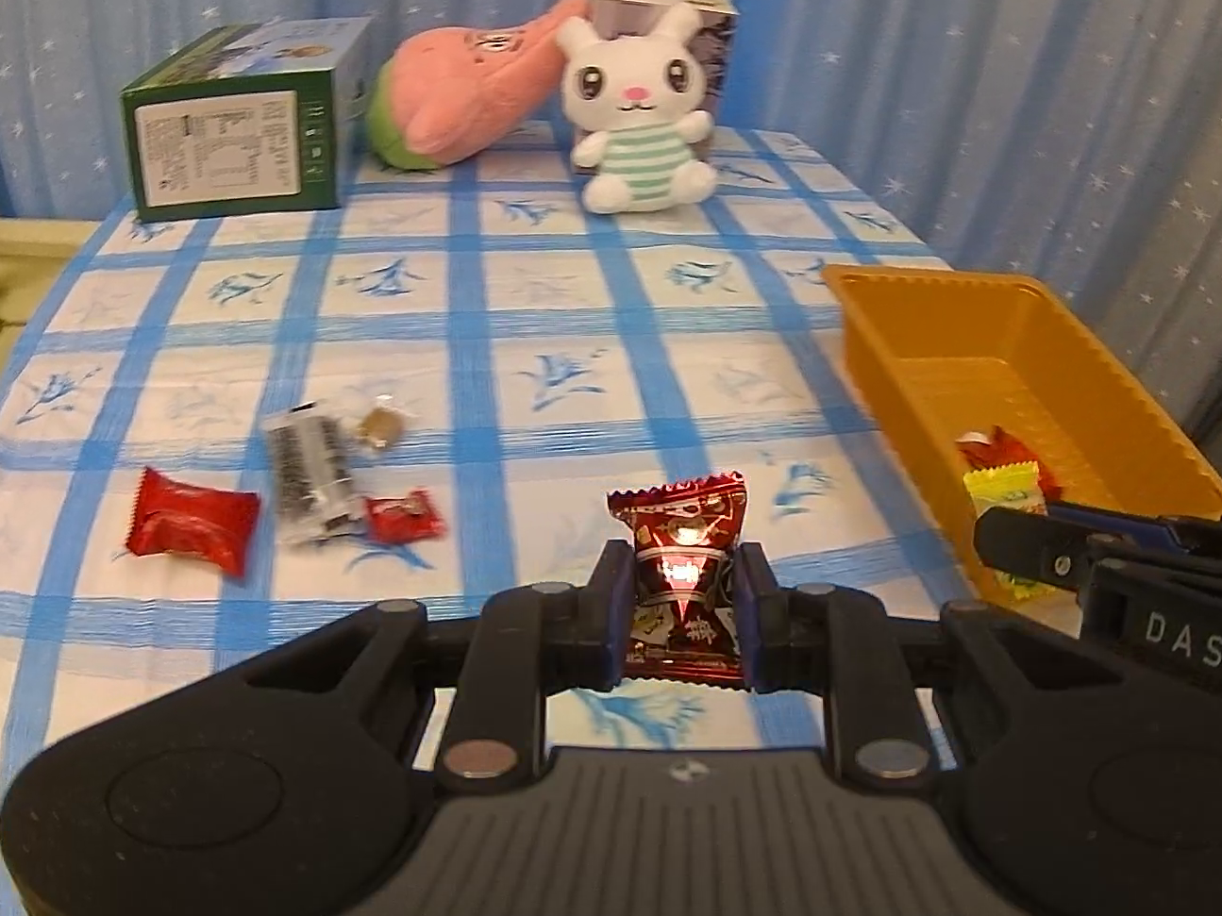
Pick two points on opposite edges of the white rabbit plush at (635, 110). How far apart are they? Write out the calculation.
Actual span ~ 11.6 cm
Endpoints: (569, 118), (700, 103)
Apparent span = sqrt((700 - 569)**2 + (118 - 103)**2) = 132 px
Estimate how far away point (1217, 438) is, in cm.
110.6
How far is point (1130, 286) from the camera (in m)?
1.12
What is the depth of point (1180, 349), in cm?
112.0
